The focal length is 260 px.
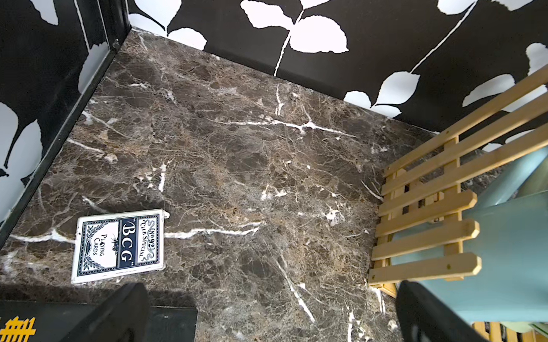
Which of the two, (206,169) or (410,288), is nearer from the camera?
(410,288)

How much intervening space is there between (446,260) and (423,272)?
33 millimetres

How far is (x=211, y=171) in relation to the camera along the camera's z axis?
38.9 centimetres

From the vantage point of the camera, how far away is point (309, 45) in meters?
0.45

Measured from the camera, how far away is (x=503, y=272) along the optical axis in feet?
0.88

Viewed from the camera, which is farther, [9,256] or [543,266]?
[9,256]

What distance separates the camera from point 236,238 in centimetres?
36.6

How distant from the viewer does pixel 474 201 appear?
0.29 m

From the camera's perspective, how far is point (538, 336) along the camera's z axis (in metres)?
0.40

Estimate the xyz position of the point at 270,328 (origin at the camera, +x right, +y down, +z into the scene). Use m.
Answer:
(-0.005, 0.180, 0.339)

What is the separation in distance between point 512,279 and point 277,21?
42.9 centimetres

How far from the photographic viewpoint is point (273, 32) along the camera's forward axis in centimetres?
43.5

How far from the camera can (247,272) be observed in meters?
0.35

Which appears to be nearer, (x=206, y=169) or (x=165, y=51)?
(x=206, y=169)

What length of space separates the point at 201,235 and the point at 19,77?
0.27 meters

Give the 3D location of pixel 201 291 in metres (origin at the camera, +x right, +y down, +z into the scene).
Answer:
(-0.089, 0.135, 0.328)

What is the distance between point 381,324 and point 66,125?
533 millimetres

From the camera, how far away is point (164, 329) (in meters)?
0.29

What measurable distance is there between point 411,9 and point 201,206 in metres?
0.42

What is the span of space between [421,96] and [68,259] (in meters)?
0.63

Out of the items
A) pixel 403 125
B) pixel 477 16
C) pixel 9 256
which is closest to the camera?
pixel 9 256

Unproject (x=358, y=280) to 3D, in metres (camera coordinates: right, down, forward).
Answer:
(0.124, 0.150, 0.402)

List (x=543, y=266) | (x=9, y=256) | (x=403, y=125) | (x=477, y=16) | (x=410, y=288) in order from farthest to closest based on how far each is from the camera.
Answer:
1. (x=403, y=125)
2. (x=477, y=16)
3. (x=9, y=256)
4. (x=543, y=266)
5. (x=410, y=288)
